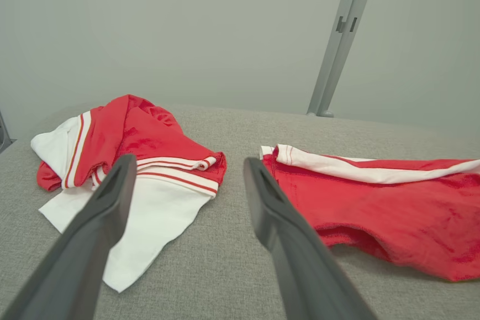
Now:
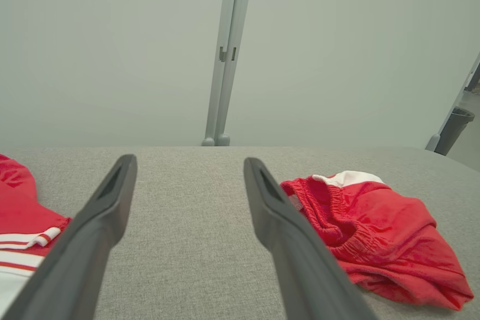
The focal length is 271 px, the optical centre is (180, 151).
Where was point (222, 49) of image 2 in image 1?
[342, 19]
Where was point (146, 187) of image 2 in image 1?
[272, 142]
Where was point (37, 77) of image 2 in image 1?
[158, 43]
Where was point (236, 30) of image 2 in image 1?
out of view
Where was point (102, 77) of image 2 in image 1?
[215, 45]
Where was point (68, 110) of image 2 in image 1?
[180, 75]
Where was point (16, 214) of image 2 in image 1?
[177, 144]
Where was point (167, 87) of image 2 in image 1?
[277, 57]
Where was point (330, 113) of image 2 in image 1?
[457, 98]
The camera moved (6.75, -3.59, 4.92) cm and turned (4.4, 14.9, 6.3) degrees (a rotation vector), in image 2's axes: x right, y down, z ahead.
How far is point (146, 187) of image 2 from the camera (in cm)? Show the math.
Match in image 1: (272, 142)
Lens distortion: small
Without the rotation = (272, 142) rotated by (-4.4, -14.9, -6.3) degrees = (198, 157)
Parallax in x = 198 - 146 = 52 px
Pixels from centre = 198 - 180 = 18 px
Depth = (focal length * move right - pixels from centre * move ahead) / parallax = (271 * 6.75 - 18 * 4.92) / 52 = (1829.25 - 88.56) / 52 = 1740.69 / 52 = 33.5 cm
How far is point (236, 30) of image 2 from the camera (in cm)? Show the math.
Match in image 1: out of view, so can't triangulate
Depth by eye: about 66.7 cm
